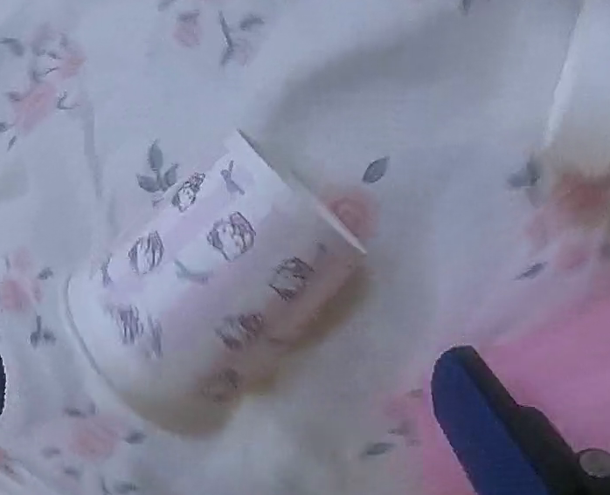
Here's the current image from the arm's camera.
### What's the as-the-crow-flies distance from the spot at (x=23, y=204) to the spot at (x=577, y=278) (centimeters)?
21.5 centimeters

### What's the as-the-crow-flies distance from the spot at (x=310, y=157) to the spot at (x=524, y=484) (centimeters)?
12.7 centimeters

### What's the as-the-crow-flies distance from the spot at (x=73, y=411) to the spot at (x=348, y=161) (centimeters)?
15.5 centimeters

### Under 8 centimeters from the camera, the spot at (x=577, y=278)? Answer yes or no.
no

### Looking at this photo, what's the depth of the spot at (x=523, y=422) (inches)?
3.5 inches

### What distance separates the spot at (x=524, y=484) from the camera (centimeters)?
7.9 centimeters

